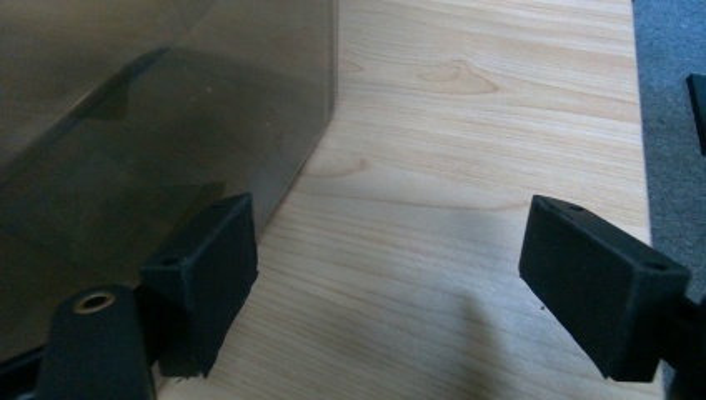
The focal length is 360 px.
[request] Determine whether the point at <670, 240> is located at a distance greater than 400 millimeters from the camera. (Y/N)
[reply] Y.
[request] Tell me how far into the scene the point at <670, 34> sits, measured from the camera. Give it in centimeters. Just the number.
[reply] 110.9
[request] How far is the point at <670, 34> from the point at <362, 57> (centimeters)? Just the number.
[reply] 140.7
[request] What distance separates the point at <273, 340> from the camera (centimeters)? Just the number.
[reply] 11.6
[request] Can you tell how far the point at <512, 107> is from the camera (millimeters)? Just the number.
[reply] 165
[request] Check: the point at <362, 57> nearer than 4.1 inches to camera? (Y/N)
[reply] N.
